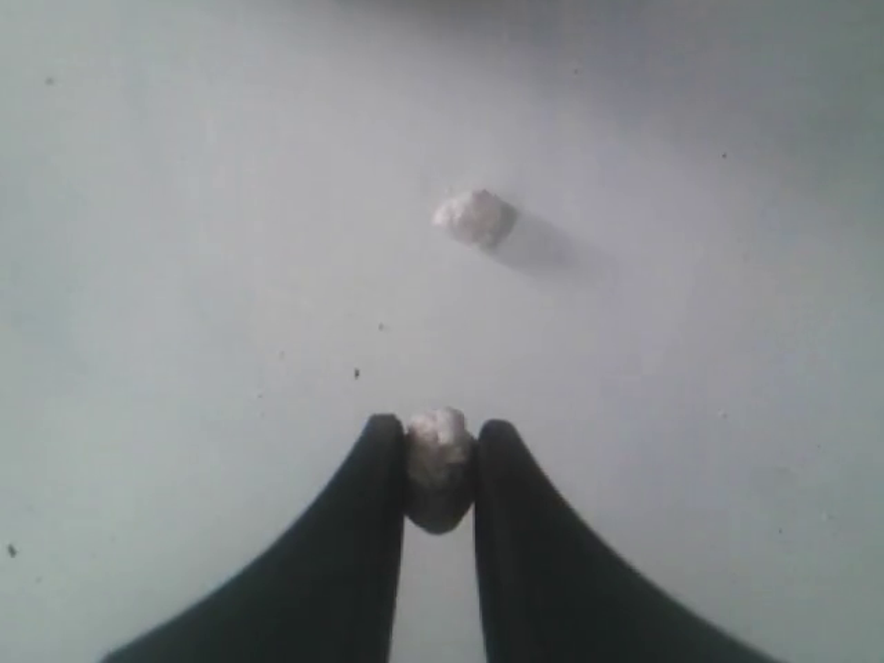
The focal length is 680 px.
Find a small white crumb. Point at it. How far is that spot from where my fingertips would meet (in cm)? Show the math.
Where the fingertips would meet: pixel (437, 483), depth ≈ 12.0 cm
Small white crumb: pixel (474, 214), depth ≈ 19.8 cm
Ahead = object depth - fingertip depth = 19.8 - 12.0 = 7.8 cm
Right of the fingertips ≈ 1.0 cm
Down from the fingertips ≈ -5.8 cm
Total distance = √(ahead² + right² + down²) = √(7.8² + 1.0² + (-5.8)²) = 9.8 cm
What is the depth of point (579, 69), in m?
0.200
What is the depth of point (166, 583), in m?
0.222
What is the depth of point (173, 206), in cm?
22.1
